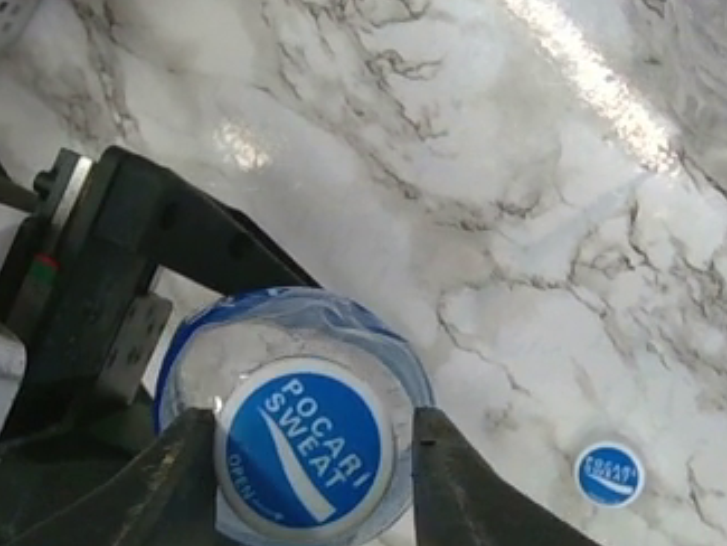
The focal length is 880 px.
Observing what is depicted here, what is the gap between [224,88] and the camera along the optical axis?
17.22 inches

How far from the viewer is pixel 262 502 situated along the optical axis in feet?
0.46

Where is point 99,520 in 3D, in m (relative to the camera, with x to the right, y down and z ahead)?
(-0.029, 0.027, 0.094)

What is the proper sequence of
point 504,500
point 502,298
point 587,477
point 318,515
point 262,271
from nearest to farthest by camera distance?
point 504,500
point 318,515
point 262,271
point 587,477
point 502,298

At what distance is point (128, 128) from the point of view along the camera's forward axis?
0.46 m

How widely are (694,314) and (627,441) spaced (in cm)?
6.1

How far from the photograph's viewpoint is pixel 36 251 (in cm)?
20.8

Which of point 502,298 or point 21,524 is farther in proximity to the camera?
point 502,298

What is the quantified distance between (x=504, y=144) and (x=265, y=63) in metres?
0.12

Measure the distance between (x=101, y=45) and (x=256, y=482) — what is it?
0.37m

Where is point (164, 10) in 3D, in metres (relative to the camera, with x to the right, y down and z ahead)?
(-0.101, -0.133, 0.448)

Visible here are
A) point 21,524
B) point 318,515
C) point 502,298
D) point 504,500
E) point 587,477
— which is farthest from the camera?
point 502,298

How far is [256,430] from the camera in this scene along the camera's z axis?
5.44 inches

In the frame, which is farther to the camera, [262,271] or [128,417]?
[128,417]

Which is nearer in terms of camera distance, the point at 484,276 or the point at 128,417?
the point at 128,417

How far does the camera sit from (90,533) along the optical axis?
0.296ft

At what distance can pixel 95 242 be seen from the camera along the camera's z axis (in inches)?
8.23

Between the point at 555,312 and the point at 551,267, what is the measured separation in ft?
0.07

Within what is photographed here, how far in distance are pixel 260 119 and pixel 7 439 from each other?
0.25 metres

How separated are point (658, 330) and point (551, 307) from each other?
46 millimetres

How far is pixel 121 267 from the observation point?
23.0 cm

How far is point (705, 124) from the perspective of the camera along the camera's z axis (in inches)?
14.42

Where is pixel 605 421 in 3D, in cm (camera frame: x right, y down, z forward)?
(10.5, 6.5, 38.0)
